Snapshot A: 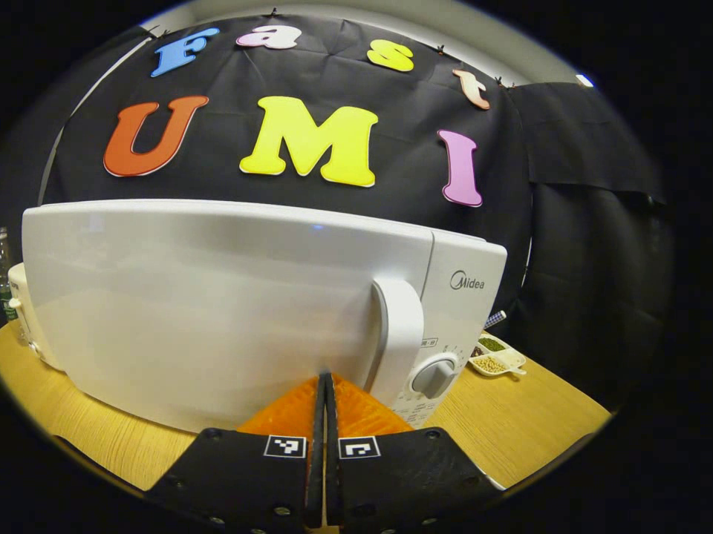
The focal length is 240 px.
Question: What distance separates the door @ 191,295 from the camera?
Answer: 9.9 centimetres

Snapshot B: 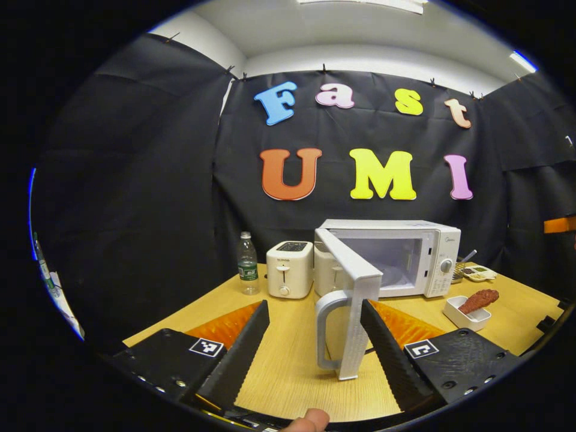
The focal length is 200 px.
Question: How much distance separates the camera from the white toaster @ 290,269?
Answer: 48.9 centimetres

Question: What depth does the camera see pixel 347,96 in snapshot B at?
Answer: 83.6 centimetres

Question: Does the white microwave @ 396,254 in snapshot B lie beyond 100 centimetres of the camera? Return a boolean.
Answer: false

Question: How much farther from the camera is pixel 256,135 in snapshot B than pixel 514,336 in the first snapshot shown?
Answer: 17.1 centimetres

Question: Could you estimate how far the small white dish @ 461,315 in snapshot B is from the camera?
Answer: 22.4 centimetres

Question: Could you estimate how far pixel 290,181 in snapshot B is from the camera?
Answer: 90.1 centimetres

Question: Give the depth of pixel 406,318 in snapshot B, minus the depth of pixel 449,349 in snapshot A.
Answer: -5.9 centimetres

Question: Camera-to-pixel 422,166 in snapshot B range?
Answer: 76.0 centimetres

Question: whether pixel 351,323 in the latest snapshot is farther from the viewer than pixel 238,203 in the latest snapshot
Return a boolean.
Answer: false

